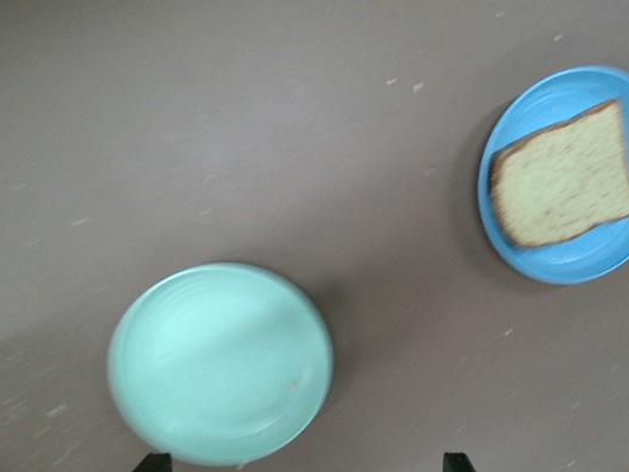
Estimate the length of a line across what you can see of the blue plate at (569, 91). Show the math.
Actual size ≈ 20.0 cm
Edge pixels: (577, 68), (577, 282)
Apparent size = 282 - 68 = 214 px
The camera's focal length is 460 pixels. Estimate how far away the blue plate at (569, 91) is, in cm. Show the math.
Depth = focal length × actual size / apparent size = 460 × 20.0 / 214 = 43.0 cm
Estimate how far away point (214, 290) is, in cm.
42.1
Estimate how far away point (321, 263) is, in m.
0.44
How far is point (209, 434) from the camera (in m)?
0.45
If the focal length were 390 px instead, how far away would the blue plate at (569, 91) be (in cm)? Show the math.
Depth = focal length × actual size / apparent size = 390 × 20.0 / 214 = 36.4 cm
